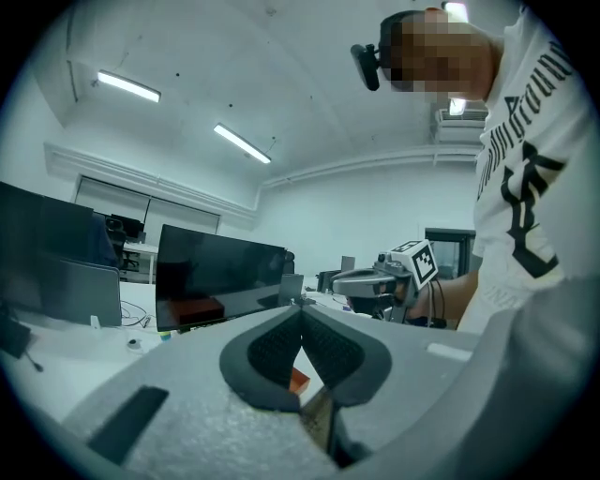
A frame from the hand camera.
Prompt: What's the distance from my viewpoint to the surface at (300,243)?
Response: approx. 10.3 feet

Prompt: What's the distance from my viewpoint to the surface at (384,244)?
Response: approx. 7.1 feet

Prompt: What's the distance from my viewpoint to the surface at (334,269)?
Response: approx. 8.5 feet

